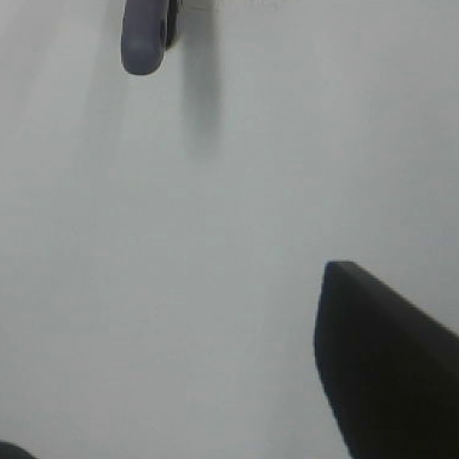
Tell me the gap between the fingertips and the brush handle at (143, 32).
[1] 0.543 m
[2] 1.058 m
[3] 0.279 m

[3]

